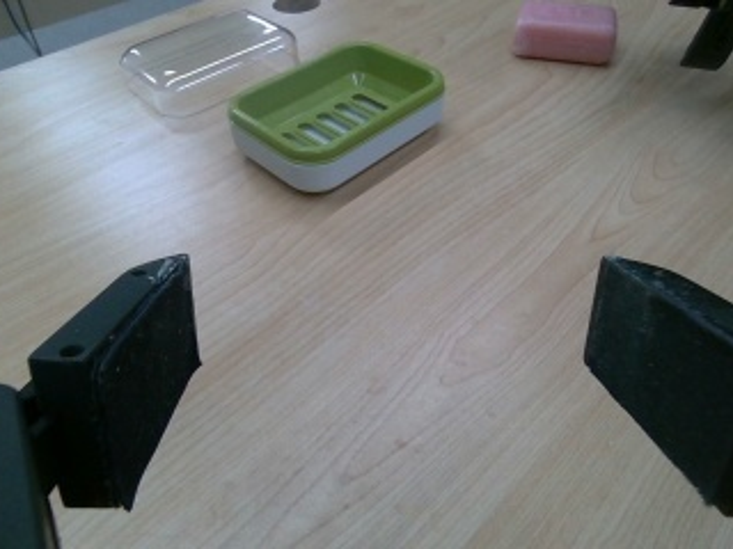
(1) What's the camera's distance to the spot at pixel [534, 195]? Give it in cm. No need to be exact.
Solution: around 30 cm
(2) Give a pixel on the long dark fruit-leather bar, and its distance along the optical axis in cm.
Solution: no long dark fruit-leather bar visible
(3) Tell me the distance from the viewpoint to the soap bar. Give it in cm. No need to be exact.
Solution: around 39 cm
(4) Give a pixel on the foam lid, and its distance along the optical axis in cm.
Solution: not in this picture
